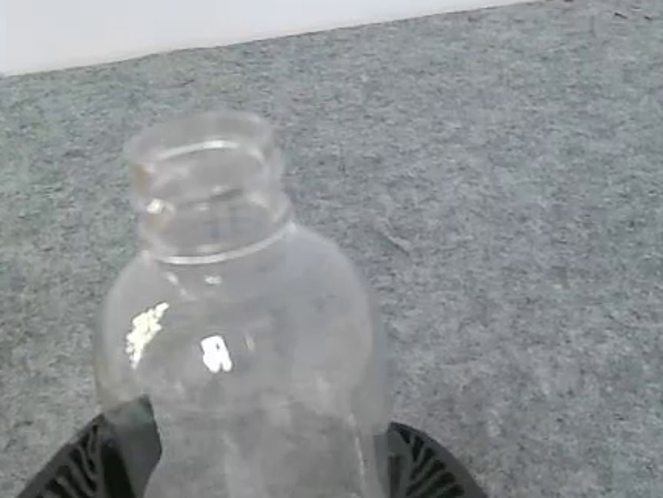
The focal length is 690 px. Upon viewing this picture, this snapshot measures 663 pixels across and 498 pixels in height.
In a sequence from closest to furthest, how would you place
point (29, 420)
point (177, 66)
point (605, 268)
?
point (29, 420), point (605, 268), point (177, 66)

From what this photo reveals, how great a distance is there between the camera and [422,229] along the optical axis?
14.22 inches

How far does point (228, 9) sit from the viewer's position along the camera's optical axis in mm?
483

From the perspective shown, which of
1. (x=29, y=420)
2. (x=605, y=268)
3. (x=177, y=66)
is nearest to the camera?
(x=29, y=420)

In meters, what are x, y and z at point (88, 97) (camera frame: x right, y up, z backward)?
(-0.155, 0.096, -0.441)

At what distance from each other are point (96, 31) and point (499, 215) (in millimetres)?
289

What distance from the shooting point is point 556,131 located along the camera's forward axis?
1.411 ft

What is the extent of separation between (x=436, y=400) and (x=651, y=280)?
0.132m

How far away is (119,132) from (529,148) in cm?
24.2

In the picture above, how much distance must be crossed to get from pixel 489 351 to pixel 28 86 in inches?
13.26

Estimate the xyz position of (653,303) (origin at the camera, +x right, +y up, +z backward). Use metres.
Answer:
(0.148, -0.026, -0.330)

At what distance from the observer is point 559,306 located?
1.072 ft

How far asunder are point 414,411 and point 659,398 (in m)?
0.101

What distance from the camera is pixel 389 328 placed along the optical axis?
31.3cm

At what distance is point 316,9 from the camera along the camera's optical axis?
1.658 ft

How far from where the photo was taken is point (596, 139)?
42.6cm

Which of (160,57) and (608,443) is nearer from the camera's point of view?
(608,443)

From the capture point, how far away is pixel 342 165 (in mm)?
399

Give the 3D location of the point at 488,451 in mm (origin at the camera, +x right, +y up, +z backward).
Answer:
(61, -78, -269)

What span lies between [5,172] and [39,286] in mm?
96

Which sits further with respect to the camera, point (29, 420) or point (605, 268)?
point (605, 268)

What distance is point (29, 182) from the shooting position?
377 millimetres

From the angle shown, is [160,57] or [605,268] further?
[160,57]
